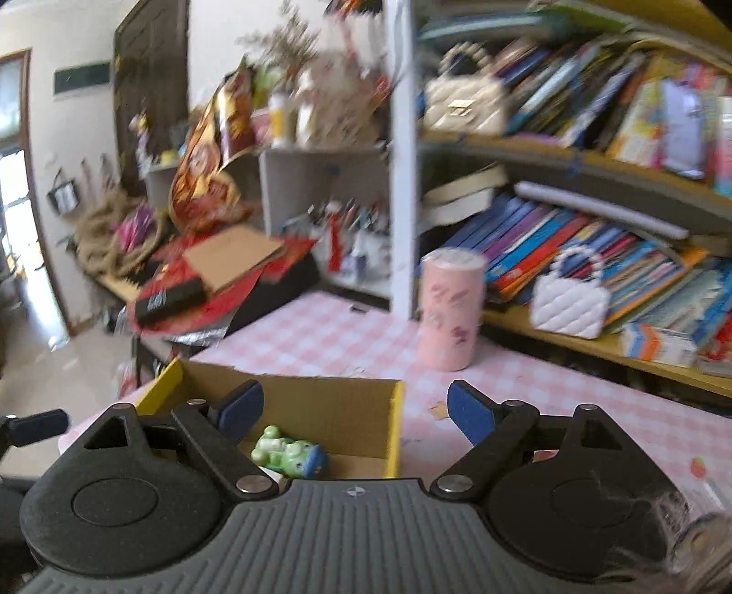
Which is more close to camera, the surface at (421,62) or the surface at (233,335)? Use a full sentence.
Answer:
The nearer to the camera, of the surface at (421,62) and the surface at (233,335), is the surface at (421,62).
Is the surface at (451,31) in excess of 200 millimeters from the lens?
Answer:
Yes.
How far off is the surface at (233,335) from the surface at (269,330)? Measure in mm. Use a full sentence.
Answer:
Going straight from the surface at (269,330) to the surface at (233,335) covers 71 millimeters.
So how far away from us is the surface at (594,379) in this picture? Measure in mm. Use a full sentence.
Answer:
The range from the camera to the surface at (594,379) is 450 millimeters.
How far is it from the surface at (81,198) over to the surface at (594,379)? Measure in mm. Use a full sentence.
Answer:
The actual distance between the surface at (81,198) and the surface at (594,379) is close to 2880 millimeters.
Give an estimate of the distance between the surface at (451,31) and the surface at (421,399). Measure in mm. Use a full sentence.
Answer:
Measured in 3D, the distance from the surface at (451,31) to the surface at (421,399) is 569 millimeters.
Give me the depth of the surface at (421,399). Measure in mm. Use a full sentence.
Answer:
The estimated depth of the surface at (421,399) from the camera is 452 millimeters.
